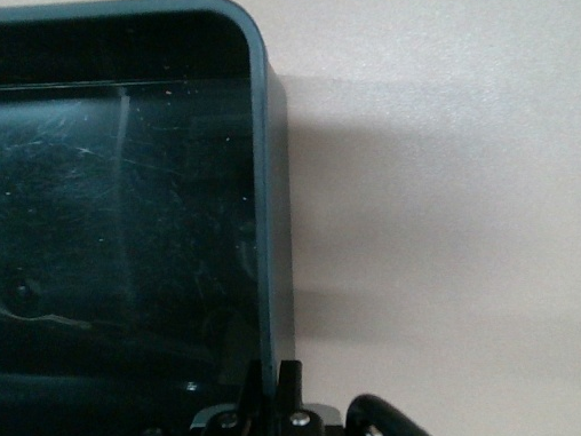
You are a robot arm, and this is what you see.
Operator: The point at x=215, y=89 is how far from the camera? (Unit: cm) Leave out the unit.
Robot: 20.6
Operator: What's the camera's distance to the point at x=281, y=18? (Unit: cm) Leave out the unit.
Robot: 19.9
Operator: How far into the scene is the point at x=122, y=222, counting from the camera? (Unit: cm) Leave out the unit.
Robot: 22.9
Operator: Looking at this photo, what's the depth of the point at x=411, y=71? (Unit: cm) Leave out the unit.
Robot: 19.7
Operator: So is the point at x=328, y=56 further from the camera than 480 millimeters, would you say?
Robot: No
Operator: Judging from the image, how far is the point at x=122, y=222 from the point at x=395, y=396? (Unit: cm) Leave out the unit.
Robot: 17.0
